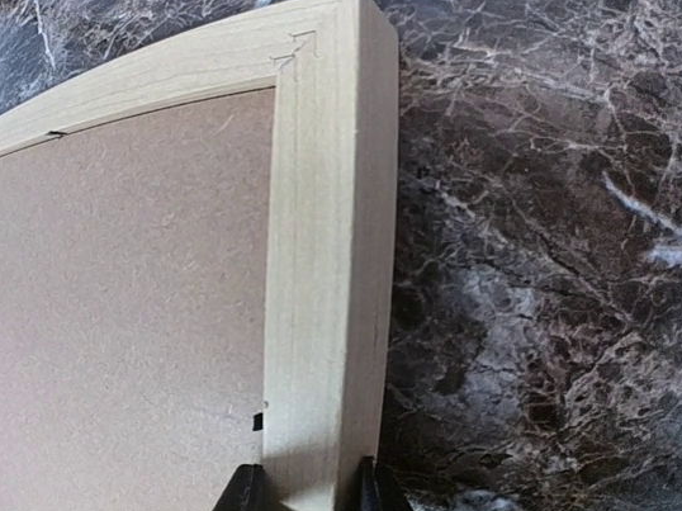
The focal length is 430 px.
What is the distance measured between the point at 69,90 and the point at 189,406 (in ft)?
0.356

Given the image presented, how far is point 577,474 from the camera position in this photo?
0.266ft

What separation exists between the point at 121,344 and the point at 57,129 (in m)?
0.076

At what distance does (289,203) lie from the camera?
80 millimetres

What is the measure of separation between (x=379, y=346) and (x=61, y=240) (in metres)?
0.116

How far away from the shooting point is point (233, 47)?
3.44 inches

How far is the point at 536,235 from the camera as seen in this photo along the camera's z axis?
86 mm

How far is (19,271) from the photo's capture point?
0.481 ft

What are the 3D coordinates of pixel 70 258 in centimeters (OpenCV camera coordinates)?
(-9.2, 0.1, 12.8)

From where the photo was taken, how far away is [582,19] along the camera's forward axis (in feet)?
0.257

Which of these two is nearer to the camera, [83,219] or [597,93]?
[597,93]

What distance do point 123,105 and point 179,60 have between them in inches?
0.93

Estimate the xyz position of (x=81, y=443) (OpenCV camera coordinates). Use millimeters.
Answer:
(-96, 71, 132)

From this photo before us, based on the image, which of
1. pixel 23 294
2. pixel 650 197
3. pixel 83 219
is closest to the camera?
pixel 650 197

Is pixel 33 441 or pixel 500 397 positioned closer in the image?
pixel 500 397

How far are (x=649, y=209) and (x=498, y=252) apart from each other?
0.035 meters

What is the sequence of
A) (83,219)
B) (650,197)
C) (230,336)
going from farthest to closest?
(83,219) > (230,336) > (650,197)

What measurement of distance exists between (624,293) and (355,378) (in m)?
0.059

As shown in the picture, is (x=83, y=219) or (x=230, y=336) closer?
(x=230, y=336)

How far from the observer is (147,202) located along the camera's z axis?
111 millimetres

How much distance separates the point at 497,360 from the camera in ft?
0.295

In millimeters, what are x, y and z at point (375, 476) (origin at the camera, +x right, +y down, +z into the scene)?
(8, 44, 80)

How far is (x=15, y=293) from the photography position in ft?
0.490
